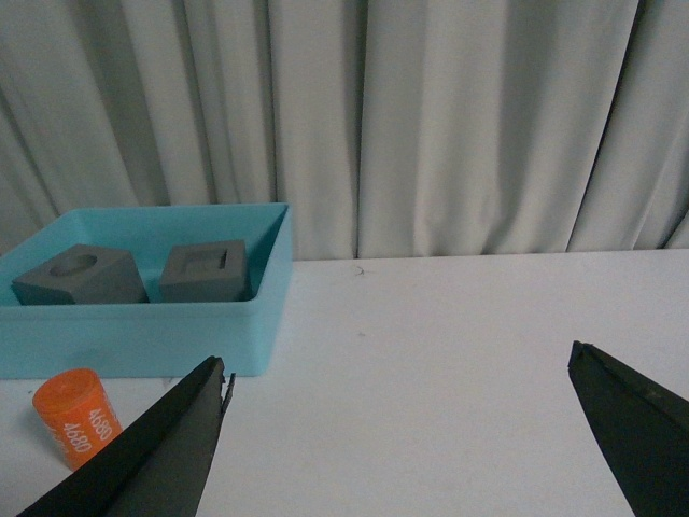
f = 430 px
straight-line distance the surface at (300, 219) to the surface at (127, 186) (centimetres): 25
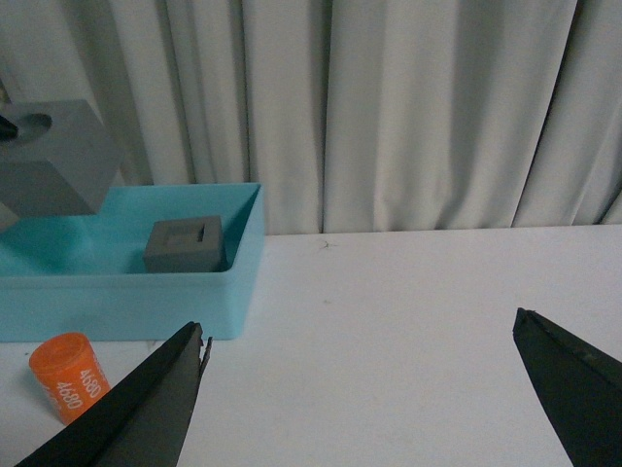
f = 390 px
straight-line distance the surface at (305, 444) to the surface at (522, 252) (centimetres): 46
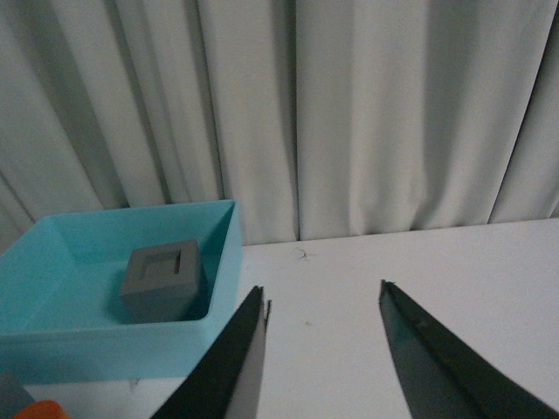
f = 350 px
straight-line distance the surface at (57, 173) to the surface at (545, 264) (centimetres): 74
